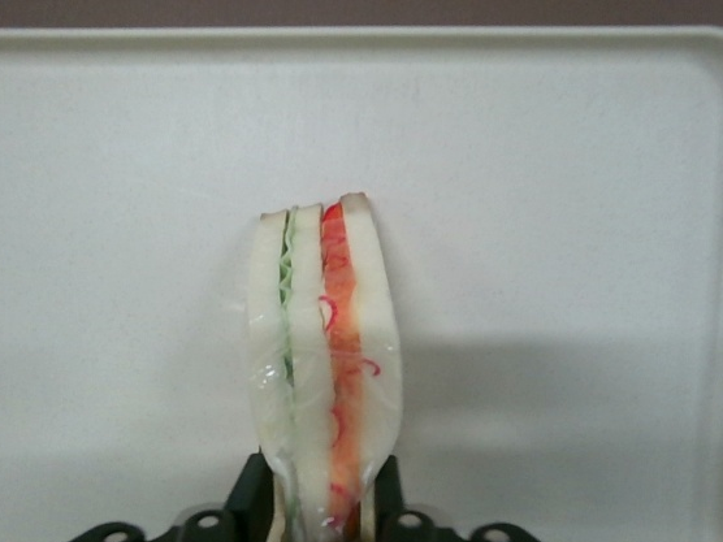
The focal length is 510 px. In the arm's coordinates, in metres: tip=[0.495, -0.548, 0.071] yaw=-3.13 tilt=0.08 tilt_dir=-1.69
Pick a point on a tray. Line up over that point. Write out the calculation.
Tray: pixel (568, 182)
Going straight down, the gripper lands at: (325, 480)
Gap right in the image: about 0.103 m
Gap up in the image: about 0.104 m
Image right, in the arm's axes = (cos(yaw), sin(yaw)) = (cos(-3.13), sin(-3.13)) = (-1.000, -0.012)
Image up, in the arm's axes = (-sin(yaw), cos(yaw)) = (0.012, -1.000)
Move = gap right * image right + gap up * image up = 0.103 * (-1.000, -0.012) + 0.104 * (0.012, -1.000) = (-0.102, -0.105) m
Target = tip + move = (0.495, -0.548) + (-0.102, -0.105) = (0.393, -0.653) m
Distance to move = sqrt((-0.102)^2 + (-0.105)^2) = 0.146 m
Lined up to begin with (within 0.02 m)? 0.146 >= 0.02, so no
